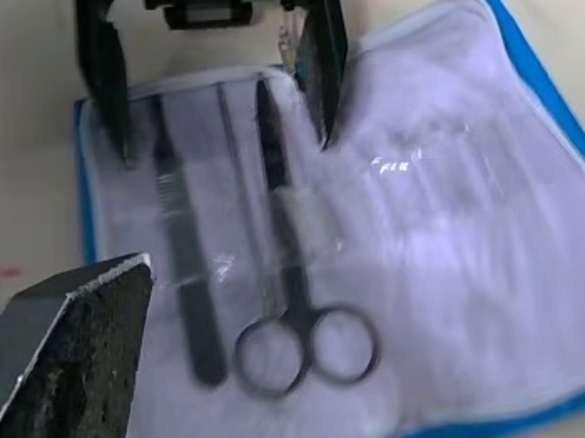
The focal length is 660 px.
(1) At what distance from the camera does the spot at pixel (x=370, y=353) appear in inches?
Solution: The camera is 7.9 in from the spot at pixel (x=370, y=353).
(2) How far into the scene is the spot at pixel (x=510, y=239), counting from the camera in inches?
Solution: Somewhere near 8.3 in.
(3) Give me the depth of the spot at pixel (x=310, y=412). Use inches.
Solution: Estimated at 7.6 in.
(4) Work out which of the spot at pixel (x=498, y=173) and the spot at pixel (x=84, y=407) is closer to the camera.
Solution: Should be the spot at pixel (x=84, y=407).
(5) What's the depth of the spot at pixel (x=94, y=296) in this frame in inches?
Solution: Roughly 3.1 in from the viewpoint.
